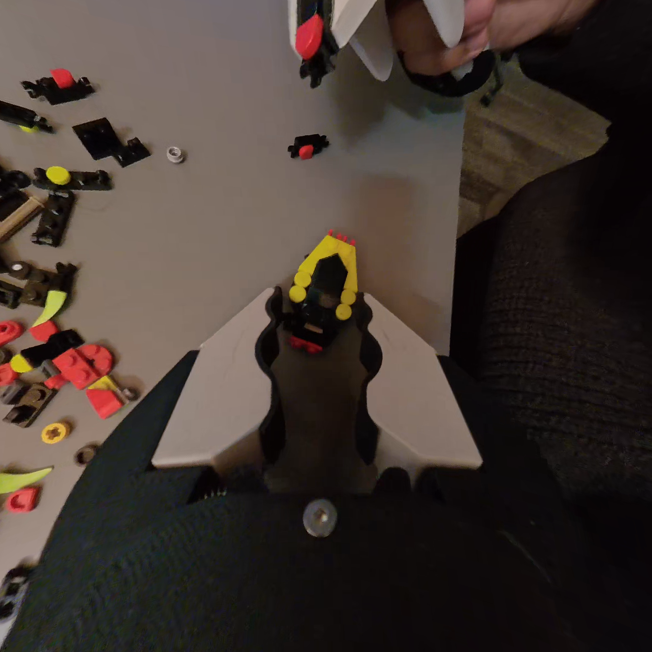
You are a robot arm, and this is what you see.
I'm checking: the small brick model at pixel (327,276) further than 200 mm from the camera?
Answer: no
How far is pixel (442,156) beyond the red tile at pixel (308,147) as seen from the camera? Measure in mm. Reply in plain English.
Answer: That's about 40 mm.
Distance of the grey round stud at pixel (175,154) from camera < 300 mm?
Answer: yes
Is pixel (501,101) in excess of 3000 mm from the lens?
Answer: no
Assess if pixel (377,403) is at a larger distance from the camera than pixel (490,385).
Answer: no
what's the real distance the small brick model at pixel (327,276) to the red tile at pixel (308,147)
Measure in mm. Reply in plain English.
Answer: It comes to 89 mm.
